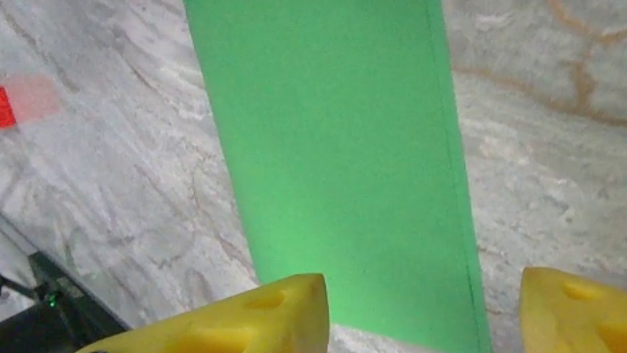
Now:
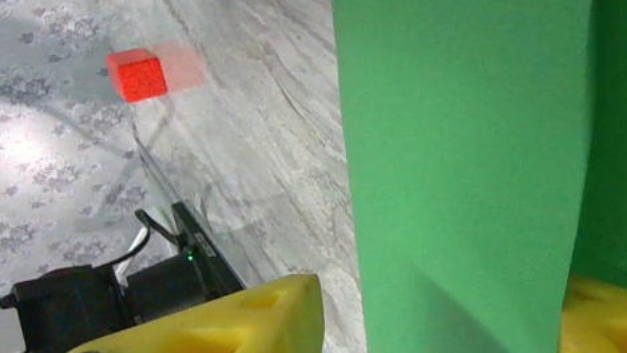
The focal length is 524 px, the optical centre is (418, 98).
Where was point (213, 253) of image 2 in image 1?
[79, 293]
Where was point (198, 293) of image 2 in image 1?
[65, 339]
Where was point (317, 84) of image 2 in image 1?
[164, 50]
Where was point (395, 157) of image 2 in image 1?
[234, 87]
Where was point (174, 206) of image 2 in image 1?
[31, 257]
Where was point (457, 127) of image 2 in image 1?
[276, 36]
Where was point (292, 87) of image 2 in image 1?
[142, 62]
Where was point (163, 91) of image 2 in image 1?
[10, 122]
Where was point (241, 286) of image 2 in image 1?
[114, 319]
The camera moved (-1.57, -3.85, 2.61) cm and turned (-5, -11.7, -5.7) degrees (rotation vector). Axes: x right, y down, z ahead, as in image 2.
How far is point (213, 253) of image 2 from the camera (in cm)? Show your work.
In image 1: (79, 293)
Lens distortion: small
Without the rotation = (79, 293) rotated by (5, 11.7, 5.7) degrees = (208, 201)
Disparity in y = 201 − 253 = -52 px
Pixels from centre = 201 − 98 = 103 px
Depth = (focal length × move down − pixels from centre × move ahead) / disparity = (524 × (-3.85) − 103 × 2.61) / (-52) = (-2017.4 − 268.83) / (-52) = -2286.23 / (-52) = 44.0 cm
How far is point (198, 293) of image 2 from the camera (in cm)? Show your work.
In image 1: (65, 339)
Lens distortion: small
Without the rotation = (65, 339) rotated by (5, 11.7, 5.7) degrees = (195, 238)
Disparity in y = 238 − 293 = -55 px
Pixels from centre = 238 − 98 = 140 px
Depth = (focal length × move down − pixels from centre × move ahead) / disparity = (524 × (-3.85) − 140 × 2.61) / (-55) = (-2017.4 − 365.4) / (-55) = -2382.8 / (-55) = 43.3 cm
